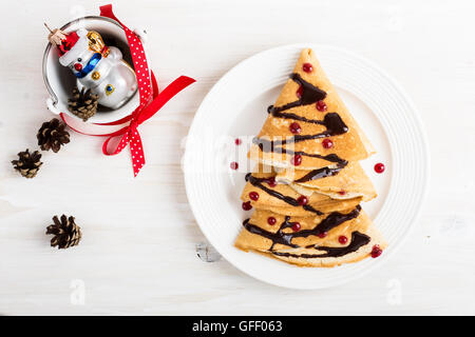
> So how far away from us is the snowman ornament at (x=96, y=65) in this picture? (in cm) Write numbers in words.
sixty-four centimetres
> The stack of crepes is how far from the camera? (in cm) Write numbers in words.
sixty-six centimetres
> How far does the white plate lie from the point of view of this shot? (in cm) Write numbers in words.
seventy centimetres
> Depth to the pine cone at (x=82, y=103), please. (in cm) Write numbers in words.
sixty-four centimetres
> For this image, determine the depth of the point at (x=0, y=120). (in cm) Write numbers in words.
seventy-one centimetres
